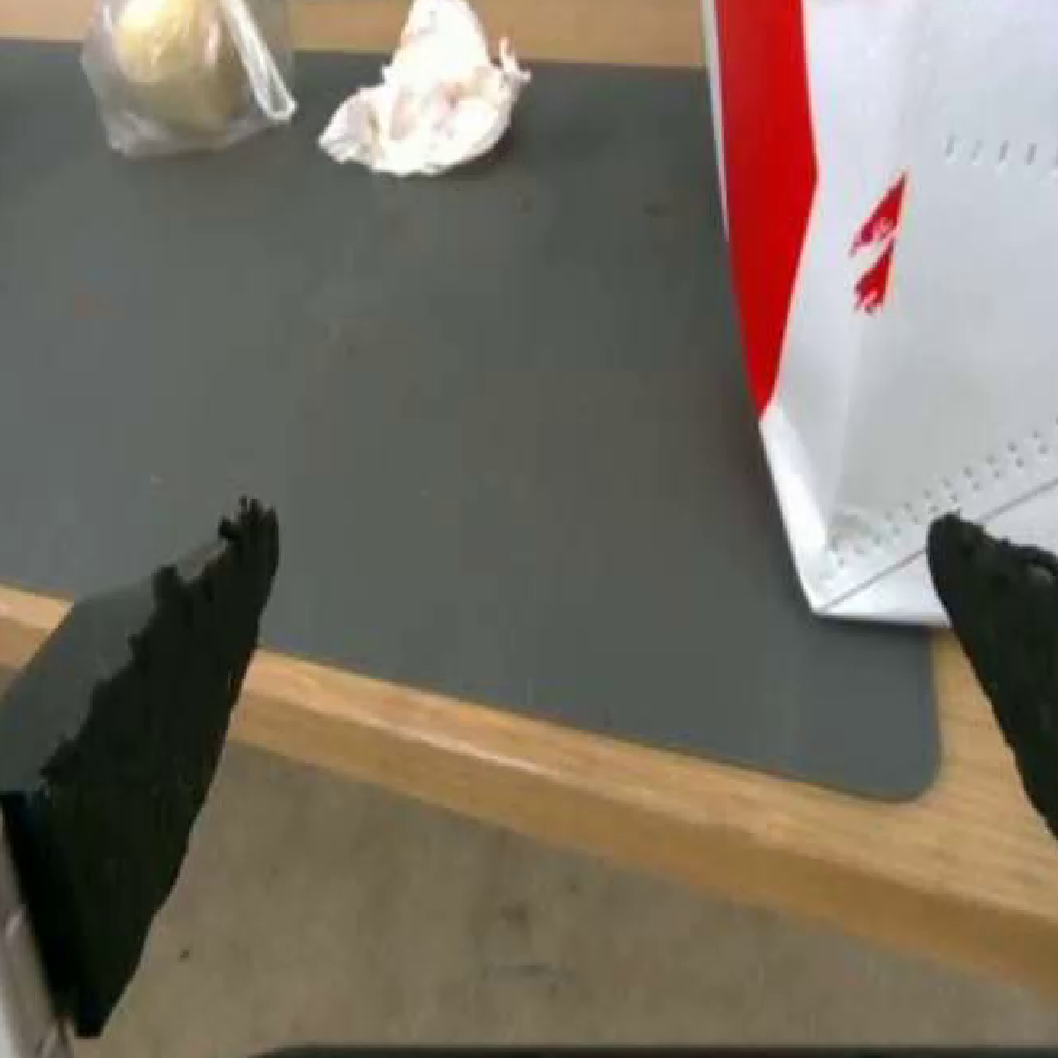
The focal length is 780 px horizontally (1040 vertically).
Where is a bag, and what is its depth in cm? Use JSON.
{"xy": [185, 58], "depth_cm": 42.7}
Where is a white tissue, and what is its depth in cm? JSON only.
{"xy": [437, 109], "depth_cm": 42.2}
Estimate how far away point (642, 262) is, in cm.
36.2
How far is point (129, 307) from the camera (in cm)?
35.9
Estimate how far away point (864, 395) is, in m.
0.195
